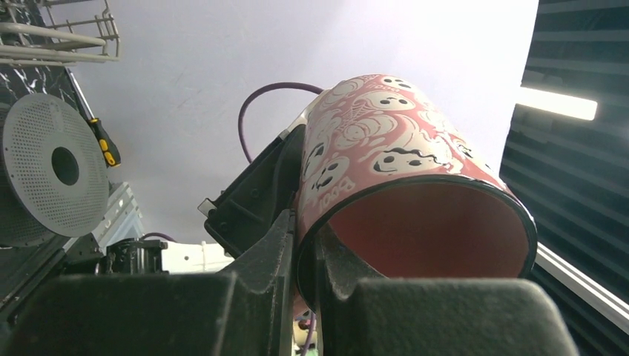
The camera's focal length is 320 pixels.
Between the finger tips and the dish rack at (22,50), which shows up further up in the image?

the dish rack at (22,50)

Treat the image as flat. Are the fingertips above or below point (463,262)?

above

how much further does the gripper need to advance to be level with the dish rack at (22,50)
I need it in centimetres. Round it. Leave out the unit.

18

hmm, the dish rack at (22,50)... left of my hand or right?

left

